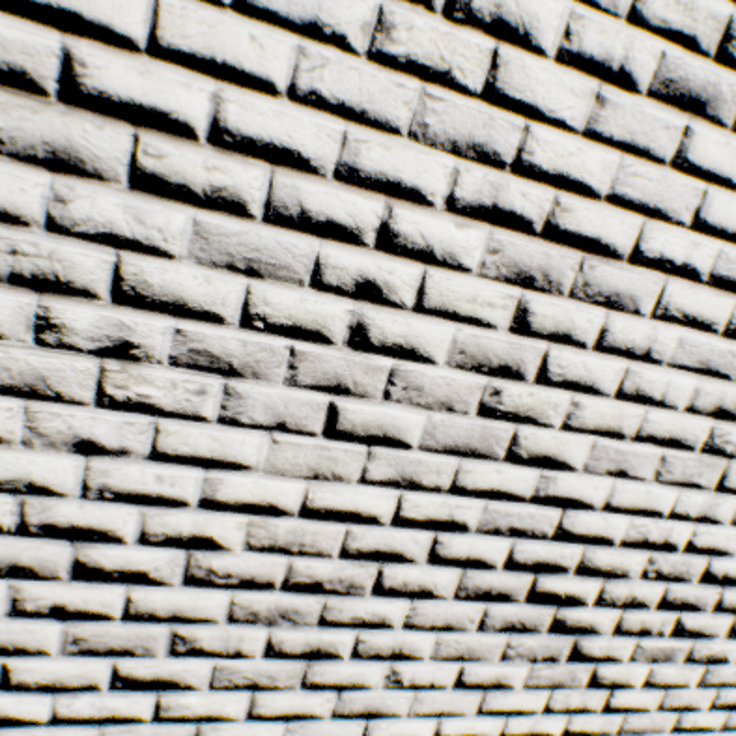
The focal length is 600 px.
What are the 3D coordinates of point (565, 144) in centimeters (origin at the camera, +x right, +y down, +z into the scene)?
(44, -50, 132)

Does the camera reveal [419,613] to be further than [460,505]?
Yes

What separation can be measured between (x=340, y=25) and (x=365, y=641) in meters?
1.56

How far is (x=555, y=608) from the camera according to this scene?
1881mm

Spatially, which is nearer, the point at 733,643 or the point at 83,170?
the point at 83,170

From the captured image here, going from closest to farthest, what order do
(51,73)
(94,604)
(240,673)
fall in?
(51,73) → (94,604) → (240,673)

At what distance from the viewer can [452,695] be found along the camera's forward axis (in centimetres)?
192

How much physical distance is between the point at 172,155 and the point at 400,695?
166cm

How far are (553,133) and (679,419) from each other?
91 centimetres

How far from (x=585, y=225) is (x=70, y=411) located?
1235 mm

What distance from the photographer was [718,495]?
6.14ft

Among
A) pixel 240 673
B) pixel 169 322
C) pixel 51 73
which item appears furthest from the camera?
pixel 240 673

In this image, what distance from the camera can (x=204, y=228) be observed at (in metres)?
1.21

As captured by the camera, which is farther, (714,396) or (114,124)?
(714,396)

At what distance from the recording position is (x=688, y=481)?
1.81 m

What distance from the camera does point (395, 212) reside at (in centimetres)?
129

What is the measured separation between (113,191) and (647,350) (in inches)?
52.8

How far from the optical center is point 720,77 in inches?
53.3

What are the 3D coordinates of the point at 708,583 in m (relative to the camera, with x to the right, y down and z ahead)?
(1.15, 0.73, 2.02)

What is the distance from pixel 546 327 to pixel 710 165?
54cm

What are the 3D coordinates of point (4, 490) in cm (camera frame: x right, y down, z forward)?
(-79, 27, 131)

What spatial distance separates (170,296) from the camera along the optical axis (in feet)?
4.06

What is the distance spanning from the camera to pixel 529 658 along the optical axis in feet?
6.37
